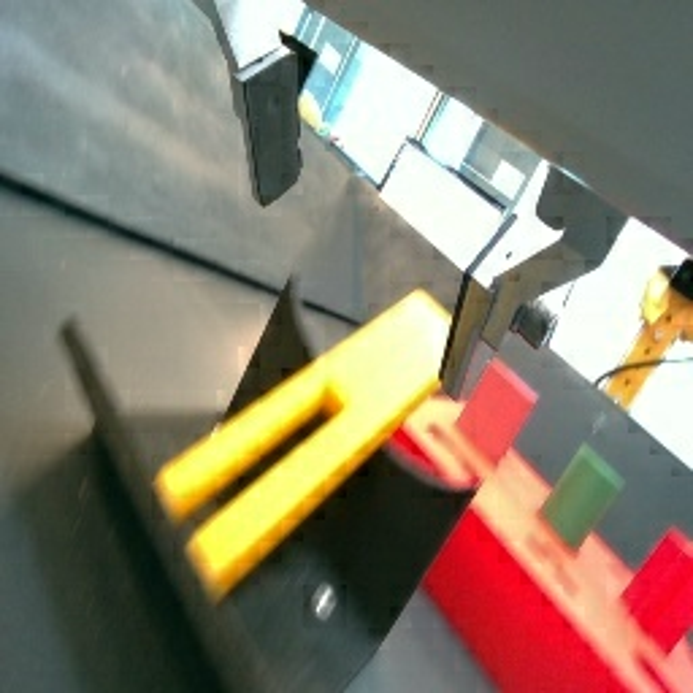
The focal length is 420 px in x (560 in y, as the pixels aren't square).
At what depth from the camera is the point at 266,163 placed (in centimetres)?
17.4

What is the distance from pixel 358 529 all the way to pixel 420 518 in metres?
0.030

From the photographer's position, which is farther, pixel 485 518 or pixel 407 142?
pixel 407 142

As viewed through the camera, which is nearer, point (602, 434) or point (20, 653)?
point (20, 653)

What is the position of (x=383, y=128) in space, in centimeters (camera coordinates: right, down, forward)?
(37.7, -138.1, 356.4)

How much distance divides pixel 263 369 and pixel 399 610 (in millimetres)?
109

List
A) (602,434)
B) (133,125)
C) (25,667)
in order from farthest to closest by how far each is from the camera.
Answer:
(602,434) → (133,125) → (25,667)

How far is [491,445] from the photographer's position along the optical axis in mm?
330

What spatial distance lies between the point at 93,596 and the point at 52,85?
0.282 m

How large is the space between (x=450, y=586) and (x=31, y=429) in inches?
8.37

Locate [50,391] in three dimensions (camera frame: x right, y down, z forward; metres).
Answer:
(-0.119, 0.014, 0.173)

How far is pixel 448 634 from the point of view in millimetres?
231

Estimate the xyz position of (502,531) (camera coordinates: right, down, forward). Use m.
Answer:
(0.091, 0.077, 0.233)

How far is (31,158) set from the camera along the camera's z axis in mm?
272

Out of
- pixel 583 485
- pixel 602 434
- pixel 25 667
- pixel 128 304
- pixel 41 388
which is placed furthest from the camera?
pixel 602 434

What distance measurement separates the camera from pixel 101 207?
0.310 m

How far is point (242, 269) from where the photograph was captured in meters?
0.437

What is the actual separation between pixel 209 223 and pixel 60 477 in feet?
0.935

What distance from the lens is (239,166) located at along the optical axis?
0.456 metres

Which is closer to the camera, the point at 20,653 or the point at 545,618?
the point at 20,653

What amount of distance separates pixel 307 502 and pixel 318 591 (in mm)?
36

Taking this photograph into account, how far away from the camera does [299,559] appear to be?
18.6 centimetres

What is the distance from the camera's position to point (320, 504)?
0.201 meters
